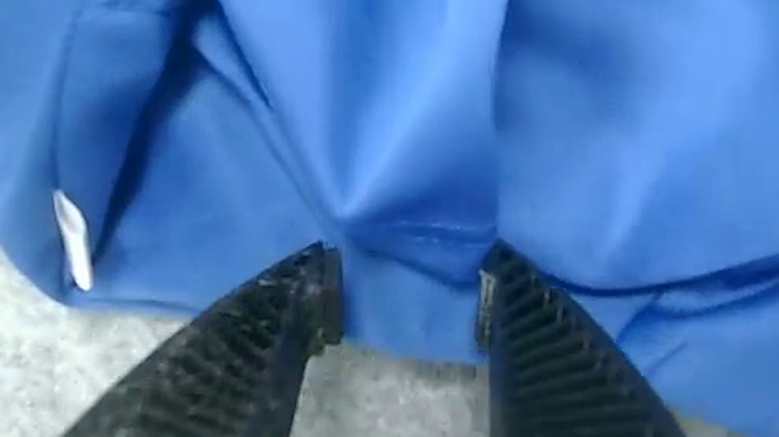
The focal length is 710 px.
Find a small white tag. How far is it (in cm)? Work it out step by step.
Location: (71, 240)
Edges: (66, 196), (85, 289)
Apparent size = √((85 - 66)² + (289 - 196)²) = 95 px
Physical size ≈ 2.0 cm
Distance = focal length × physical size / apparent size = 710 × 2.0 / 95 = 14.9 cm
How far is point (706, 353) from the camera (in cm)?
12.7
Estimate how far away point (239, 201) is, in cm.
14.2
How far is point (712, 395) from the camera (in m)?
0.13
